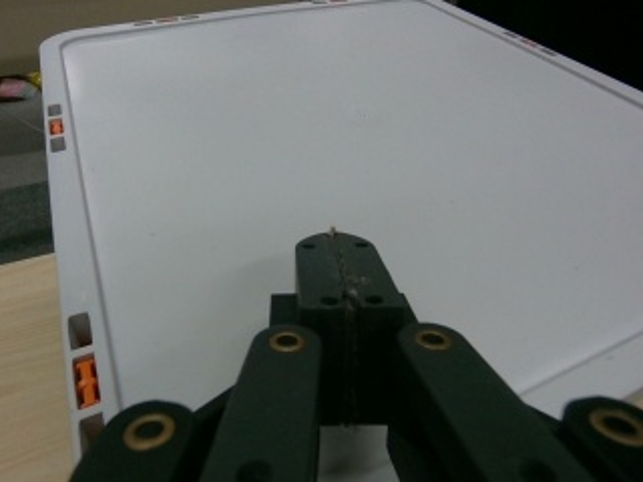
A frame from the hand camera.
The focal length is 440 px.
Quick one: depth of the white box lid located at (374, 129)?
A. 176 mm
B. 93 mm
A. 176 mm
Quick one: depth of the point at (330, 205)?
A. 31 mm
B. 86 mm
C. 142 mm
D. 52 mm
C. 142 mm
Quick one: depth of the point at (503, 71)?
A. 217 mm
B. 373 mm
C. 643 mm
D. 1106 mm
A. 217 mm
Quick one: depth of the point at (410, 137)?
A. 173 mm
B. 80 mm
A. 173 mm
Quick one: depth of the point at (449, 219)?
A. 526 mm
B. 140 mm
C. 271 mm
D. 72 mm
B. 140 mm
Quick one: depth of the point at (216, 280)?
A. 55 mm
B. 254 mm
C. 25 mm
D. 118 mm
D. 118 mm
